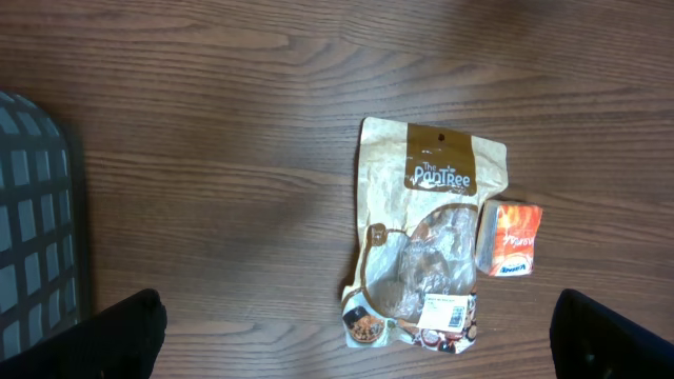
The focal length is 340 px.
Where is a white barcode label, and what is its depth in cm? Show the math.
Pixel: (443, 314)
Edges: (440, 330), (444, 295)
Size in the image = √((444 − 440)² + (330 − 295)²) = 35 px
Real size ≈ 3.6 cm
Distance from the camera = focal length × real size ÷ size in the image = 340 × 3.6 ÷ 35 = 35.0 cm
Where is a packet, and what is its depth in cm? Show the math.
Pixel: (432, 168)
Edges: (412, 343), (437, 128)
Size in the image = √((437 − 412)² + (343 − 128)²) = 216 px
Real size ≈ 21.3 cm
Distance from the camera = focal length × real size ÷ size in the image = 340 × 21.3 ÷ 216 = 33.5 cm
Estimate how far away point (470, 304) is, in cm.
34.4
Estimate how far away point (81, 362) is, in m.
0.065
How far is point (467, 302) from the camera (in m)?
0.341
